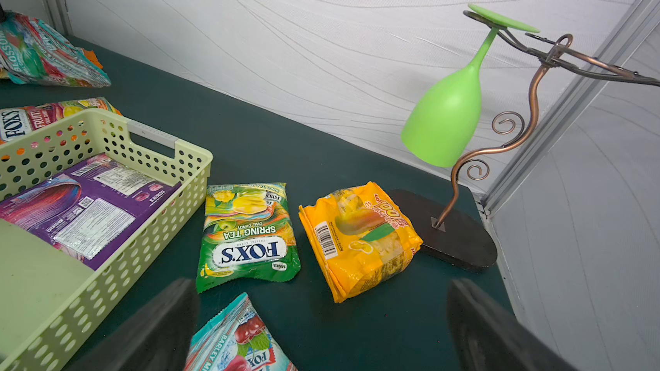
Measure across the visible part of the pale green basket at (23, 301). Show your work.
True size ≈ 27.5 cm
Opposite edges: (74, 114), (74, 352)
Size in the image = 352 − 114 = 238 px
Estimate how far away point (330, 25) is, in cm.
56.7
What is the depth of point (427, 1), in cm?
50.6
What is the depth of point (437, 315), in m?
0.386
